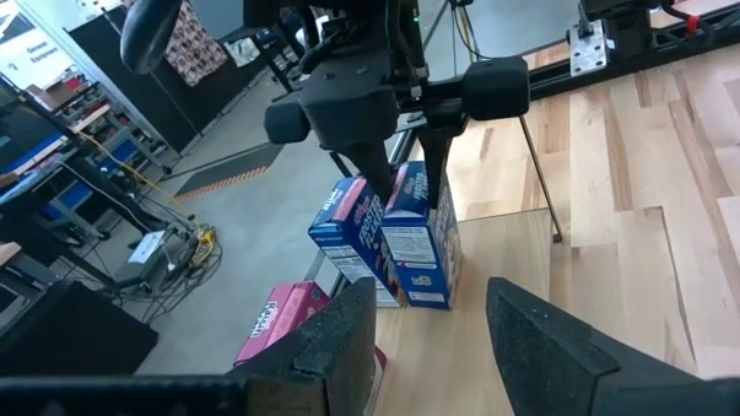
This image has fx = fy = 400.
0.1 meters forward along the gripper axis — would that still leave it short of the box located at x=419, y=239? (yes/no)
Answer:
Yes
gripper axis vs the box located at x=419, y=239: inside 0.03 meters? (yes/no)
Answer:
No
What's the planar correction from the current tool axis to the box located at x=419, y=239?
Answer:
0.008 meters to the right, 0.066 meters down
